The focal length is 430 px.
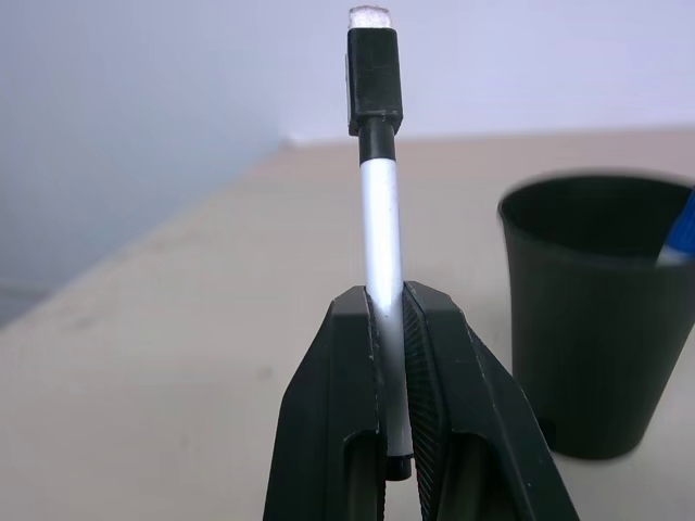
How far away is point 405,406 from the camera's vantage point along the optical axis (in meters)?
0.090

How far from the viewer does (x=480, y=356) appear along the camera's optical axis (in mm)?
68

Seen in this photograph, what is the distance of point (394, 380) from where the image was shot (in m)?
0.090

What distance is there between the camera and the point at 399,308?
0.094 meters

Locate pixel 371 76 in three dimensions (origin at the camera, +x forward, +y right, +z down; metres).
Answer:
(0.109, 0.006, -0.047)

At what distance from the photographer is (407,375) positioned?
0.268 ft

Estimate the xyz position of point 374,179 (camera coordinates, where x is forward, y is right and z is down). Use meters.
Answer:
(0.103, 0.006, -0.020)

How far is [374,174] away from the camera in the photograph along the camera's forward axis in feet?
0.339

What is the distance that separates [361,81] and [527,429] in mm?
88

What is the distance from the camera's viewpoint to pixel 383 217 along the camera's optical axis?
3.93 inches

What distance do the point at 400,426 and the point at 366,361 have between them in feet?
0.102

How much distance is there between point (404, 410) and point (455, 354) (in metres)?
0.028

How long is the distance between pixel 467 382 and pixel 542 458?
1.3 cm

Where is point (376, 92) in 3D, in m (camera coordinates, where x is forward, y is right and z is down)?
(0.108, 0.007, -0.043)

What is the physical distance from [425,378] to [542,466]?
0.020 m

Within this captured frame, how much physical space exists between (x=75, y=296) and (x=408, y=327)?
0.426 metres

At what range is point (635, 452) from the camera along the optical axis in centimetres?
20.6

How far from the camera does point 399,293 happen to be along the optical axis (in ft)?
0.311
